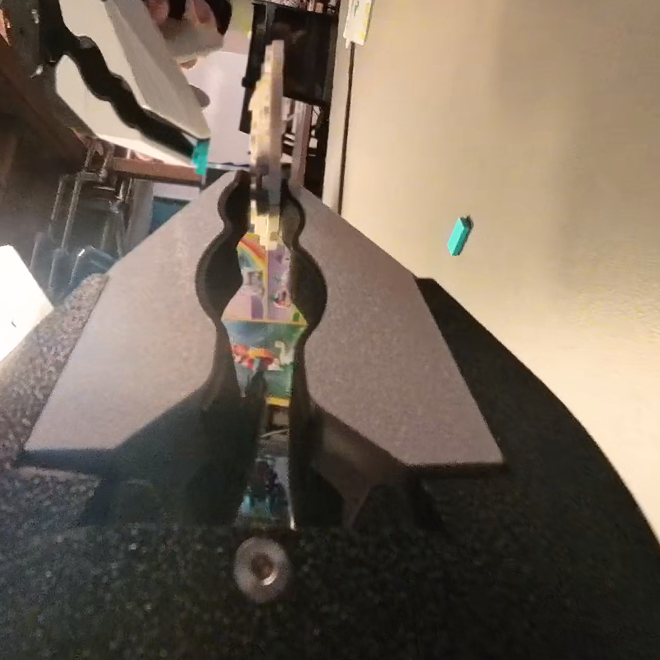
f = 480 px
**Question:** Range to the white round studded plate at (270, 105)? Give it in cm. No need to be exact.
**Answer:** 11

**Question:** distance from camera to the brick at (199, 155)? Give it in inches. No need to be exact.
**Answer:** 7

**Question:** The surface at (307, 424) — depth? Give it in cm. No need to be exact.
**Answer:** 8

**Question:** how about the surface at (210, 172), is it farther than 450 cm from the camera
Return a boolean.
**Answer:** false

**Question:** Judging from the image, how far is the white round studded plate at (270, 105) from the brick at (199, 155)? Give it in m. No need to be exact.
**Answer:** 0.07

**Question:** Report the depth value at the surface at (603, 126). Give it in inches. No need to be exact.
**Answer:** 5

